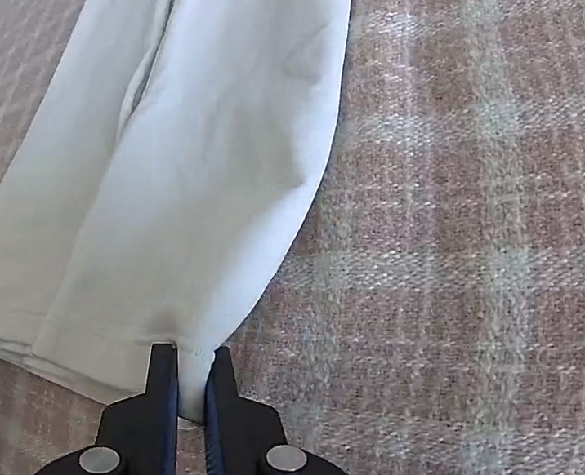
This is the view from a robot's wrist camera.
i need the depth for the surface at x=264, y=386
Use inches. -> The surface at x=264, y=386 sits about 5.2 in away.
How far away does the surface at x=313, y=367 sit from the point where this was shot (inches)? -> I'd estimate 4.9 in.
How much distance separates the camera from the surface at x=43, y=189 (inches)? -> About 8.9 in.
how far is it the surface at x=43, y=189 to the surface at x=264, y=386
Use inches. -> 6.4 in
So how far is the surface at x=480, y=419 from the surface at x=498, y=406 (inches)? -> It comes to 0.2 in.
Camera distance of the surface at x=93, y=405 (inches)? -> The surface at x=93, y=405 sits about 6.5 in away.
